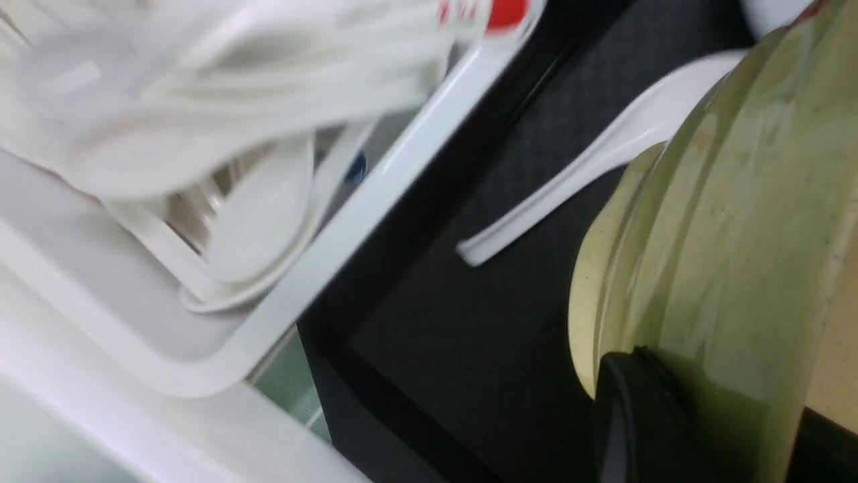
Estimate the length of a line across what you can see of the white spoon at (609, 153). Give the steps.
Real size ≈ 16.6 cm
Endpoints: (472, 266), (737, 49)
Size in pixels = √((737 − 472)² + (266 − 49)²) = 343 px
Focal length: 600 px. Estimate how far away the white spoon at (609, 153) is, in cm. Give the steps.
Distance = focal length × real size ÷ size in pixels = 600 × 16.6 ÷ 343 = 29.0 cm
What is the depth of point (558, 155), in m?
0.30
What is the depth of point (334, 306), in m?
0.32
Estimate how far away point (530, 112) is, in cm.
30.1
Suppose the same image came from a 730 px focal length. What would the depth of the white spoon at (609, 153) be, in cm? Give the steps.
Distance = focal length × real size ÷ size in pixels = 730 × 16.6 ÷ 343 = 35.3 cm
